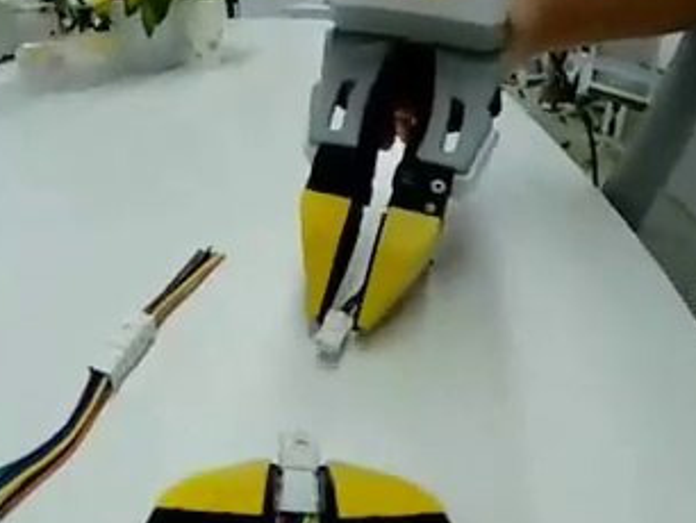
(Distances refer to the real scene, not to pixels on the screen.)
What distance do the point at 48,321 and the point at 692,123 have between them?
42.5cm

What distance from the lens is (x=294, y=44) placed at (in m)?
0.970

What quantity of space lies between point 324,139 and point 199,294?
87 mm

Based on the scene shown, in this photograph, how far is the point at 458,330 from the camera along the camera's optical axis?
0.653ft

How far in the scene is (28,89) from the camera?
2.028ft

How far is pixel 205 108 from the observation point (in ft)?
1.591

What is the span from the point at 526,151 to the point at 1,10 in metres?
1.583

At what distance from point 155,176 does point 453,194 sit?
223 millimetres

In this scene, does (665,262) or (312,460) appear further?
(665,262)

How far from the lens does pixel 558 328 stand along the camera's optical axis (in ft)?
0.666

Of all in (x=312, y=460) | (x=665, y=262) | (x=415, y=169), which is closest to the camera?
(x=312, y=460)

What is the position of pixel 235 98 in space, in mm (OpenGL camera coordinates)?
(-128, 186, -519)

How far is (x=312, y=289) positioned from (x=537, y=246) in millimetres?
151

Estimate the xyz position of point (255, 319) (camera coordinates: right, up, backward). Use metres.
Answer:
(-0.038, -0.024, -0.197)

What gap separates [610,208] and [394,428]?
271 millimetres

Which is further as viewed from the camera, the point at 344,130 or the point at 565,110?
the point at 565,110

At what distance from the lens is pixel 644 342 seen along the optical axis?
195 millimetres

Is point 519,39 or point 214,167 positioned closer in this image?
point 519,39

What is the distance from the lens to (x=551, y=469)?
0.139m

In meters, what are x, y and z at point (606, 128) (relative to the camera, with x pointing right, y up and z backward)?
(1.966, 0.965, -3.152)

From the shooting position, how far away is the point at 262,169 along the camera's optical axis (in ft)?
1.103

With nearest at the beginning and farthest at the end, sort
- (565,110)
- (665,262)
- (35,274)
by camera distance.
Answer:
(35,274) → (665,262) → (565,110)

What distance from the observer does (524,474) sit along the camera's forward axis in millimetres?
138
